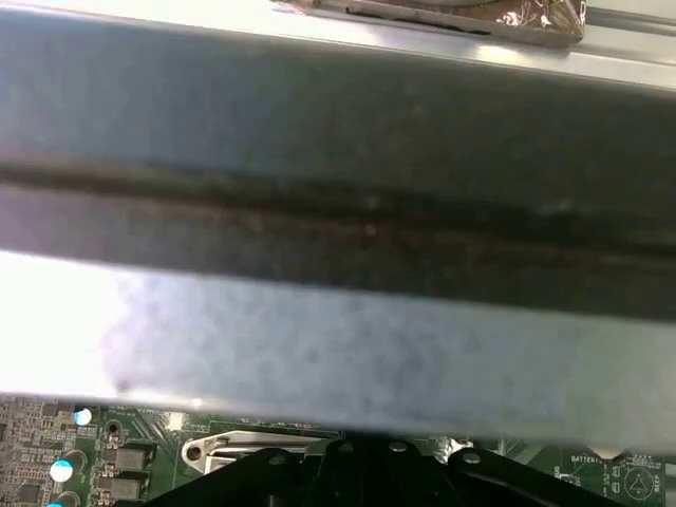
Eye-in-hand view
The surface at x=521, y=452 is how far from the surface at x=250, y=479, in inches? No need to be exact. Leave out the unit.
5
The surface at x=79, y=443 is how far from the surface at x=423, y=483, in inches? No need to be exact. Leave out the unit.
5
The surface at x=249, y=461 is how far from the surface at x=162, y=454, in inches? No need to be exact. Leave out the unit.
3
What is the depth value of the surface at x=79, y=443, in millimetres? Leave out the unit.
158
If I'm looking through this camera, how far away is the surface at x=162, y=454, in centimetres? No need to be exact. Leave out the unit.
16
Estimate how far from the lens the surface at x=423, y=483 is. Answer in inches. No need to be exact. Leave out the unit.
4
